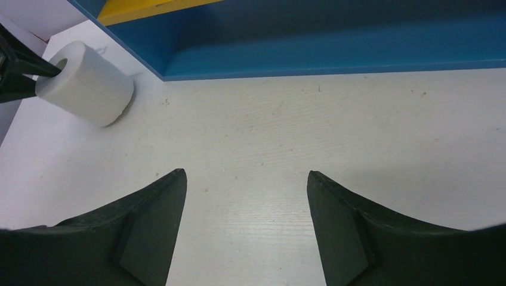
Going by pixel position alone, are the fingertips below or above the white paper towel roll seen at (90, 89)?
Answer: In the picture, the fingertips are below the white paper towel roll seen at (90, 89).
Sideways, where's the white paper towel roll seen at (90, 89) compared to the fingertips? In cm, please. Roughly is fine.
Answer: The side-to-side move that centers the gripper on the white paper towel roll seen at (90, 89) is 25 centimeters to the left.
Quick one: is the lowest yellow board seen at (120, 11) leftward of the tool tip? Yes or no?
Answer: Yes.
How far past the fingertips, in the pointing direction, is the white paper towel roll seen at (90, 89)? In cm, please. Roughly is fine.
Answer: The along-axis distance from the fingertips to the white paper towel roll seen at (90, 89) works out to 25 centimeters.
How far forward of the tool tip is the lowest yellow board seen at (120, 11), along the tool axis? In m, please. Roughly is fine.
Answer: The gripper's remaining advance to be level with the lowest yellow board seen at (120, 11) is 0.25 meters.
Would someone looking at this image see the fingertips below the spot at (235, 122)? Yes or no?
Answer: Yes.
